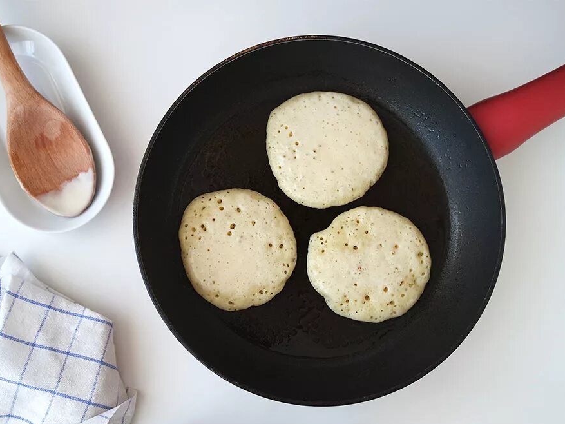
the pancake at (x=236, y=247) to point (x=24, y=258) straight line:
6 inches
the pan rim depth:
22 inches
sensor-to-pancake at (x=236, y=247) distance:
22 inches
